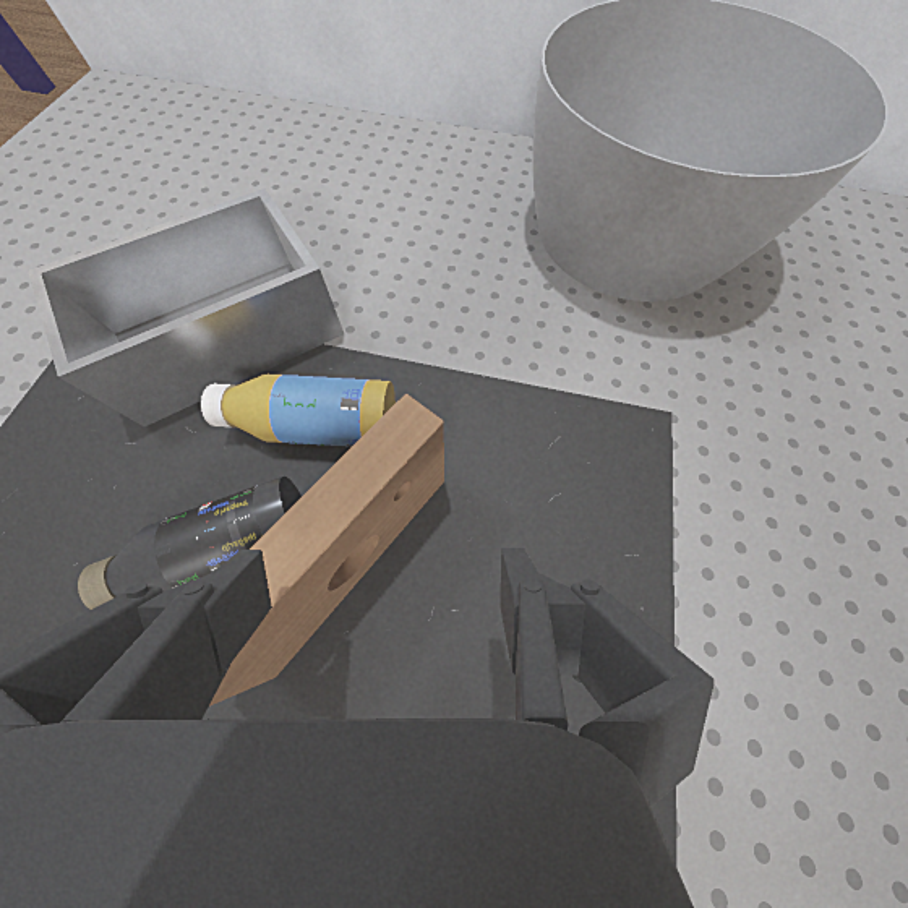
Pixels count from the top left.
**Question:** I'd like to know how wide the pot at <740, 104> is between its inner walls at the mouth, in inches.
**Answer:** Approx. 9 inches.

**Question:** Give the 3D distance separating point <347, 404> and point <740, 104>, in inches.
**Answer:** Approx. 18 inches.

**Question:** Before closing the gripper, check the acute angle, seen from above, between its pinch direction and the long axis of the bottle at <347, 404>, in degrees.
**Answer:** Approx. 4 degrees.

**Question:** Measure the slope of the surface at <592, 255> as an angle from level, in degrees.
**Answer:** Approx. 74 degrees.

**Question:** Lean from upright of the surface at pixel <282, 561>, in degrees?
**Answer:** Approx. 90 degrees.

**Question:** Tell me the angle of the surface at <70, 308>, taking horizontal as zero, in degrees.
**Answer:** Approx. 90 degrees.

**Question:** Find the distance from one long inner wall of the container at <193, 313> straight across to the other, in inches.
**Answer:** Approx. 3 inches.

